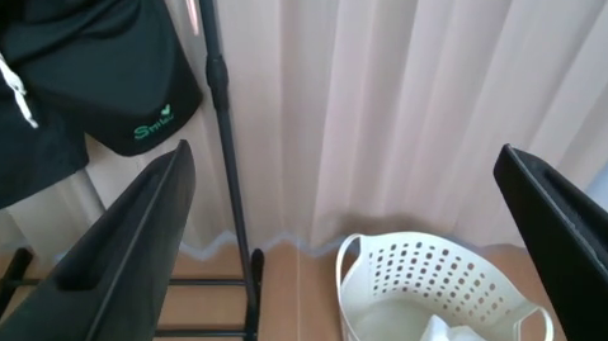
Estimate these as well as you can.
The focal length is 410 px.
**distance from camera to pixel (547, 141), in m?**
1.077 metres

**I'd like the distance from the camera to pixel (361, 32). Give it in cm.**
85.4 centimetres

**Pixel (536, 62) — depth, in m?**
0.902 metres

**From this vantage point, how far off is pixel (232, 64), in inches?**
34.4 inches

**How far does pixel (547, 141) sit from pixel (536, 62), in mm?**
275 millimetres

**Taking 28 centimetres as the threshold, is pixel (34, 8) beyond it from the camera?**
yes

